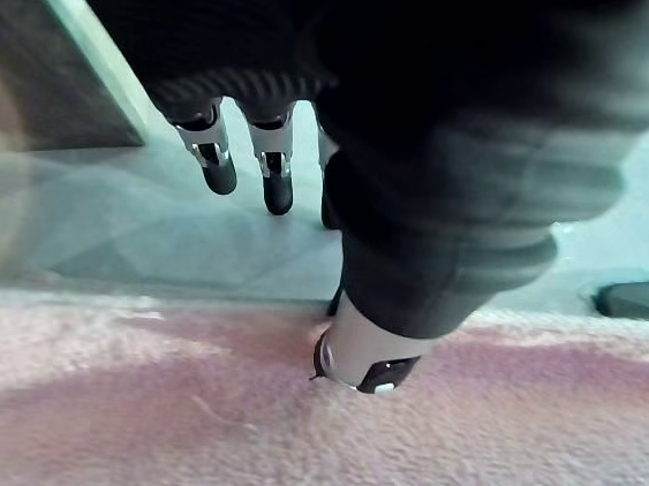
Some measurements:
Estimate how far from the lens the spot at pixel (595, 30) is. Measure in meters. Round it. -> I'd estimate 0.04 m.
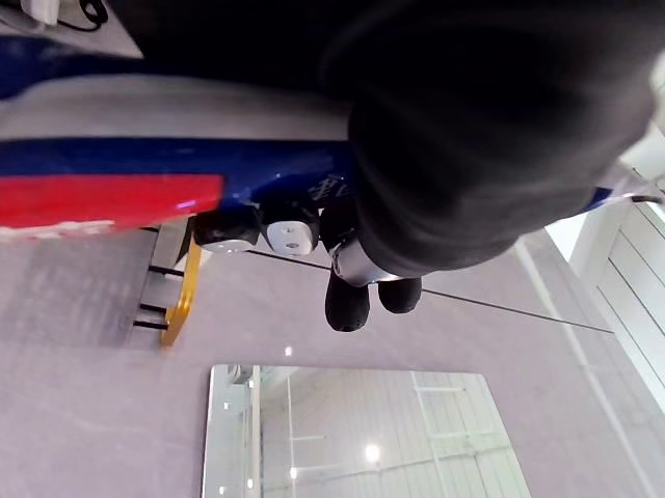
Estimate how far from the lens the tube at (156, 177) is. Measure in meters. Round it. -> I'd estimate 0.07 m.
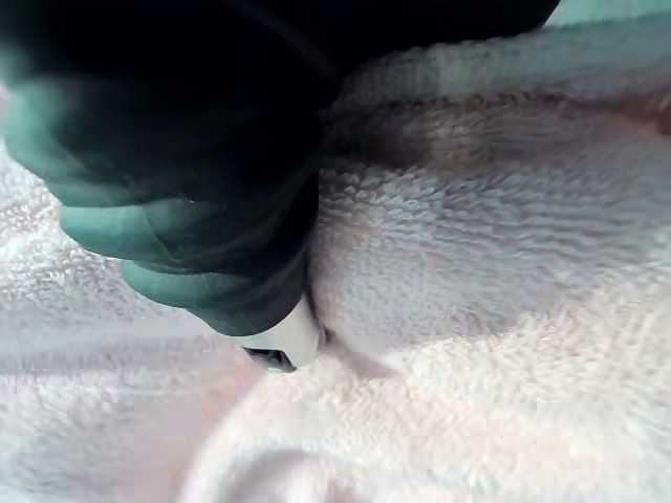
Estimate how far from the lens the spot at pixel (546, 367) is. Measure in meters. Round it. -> I'd estimate 0.07 m.
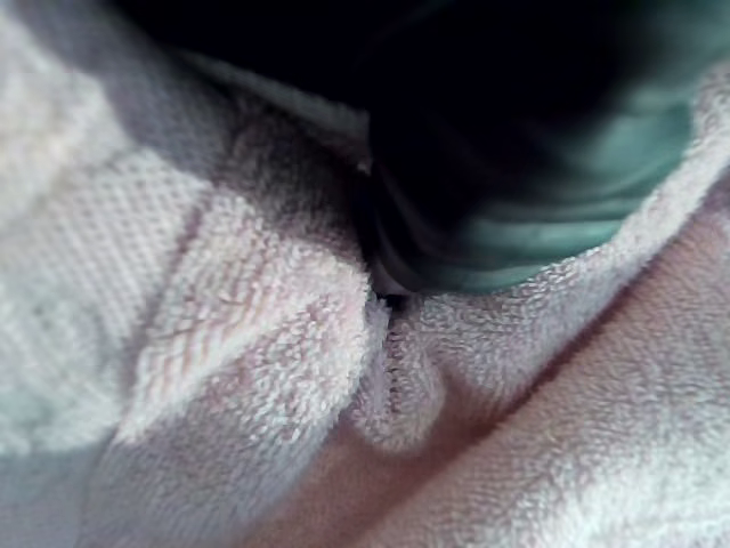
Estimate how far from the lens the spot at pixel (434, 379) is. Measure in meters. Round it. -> I'd estimate 0.08 m.
